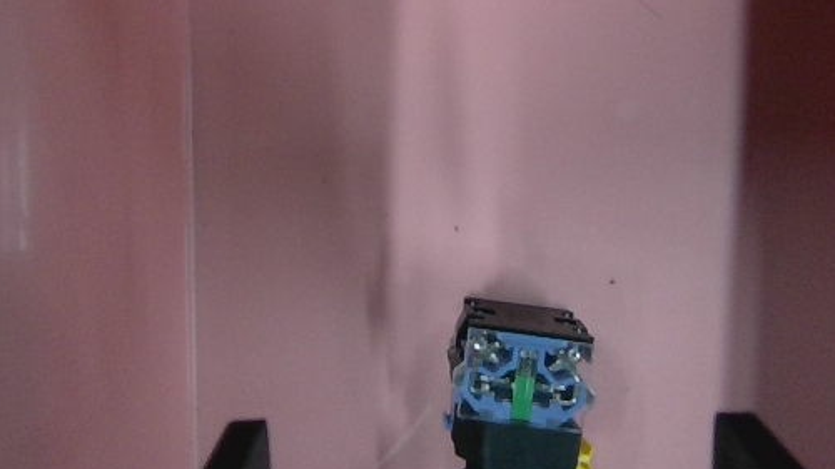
The button at <521, 416> sideways from the fingers: how far in millimetres? Reply in plain English.
Answer: The arm's lateral step to align the jaws with the button at <521, 416> is 11 millimetres to the right.
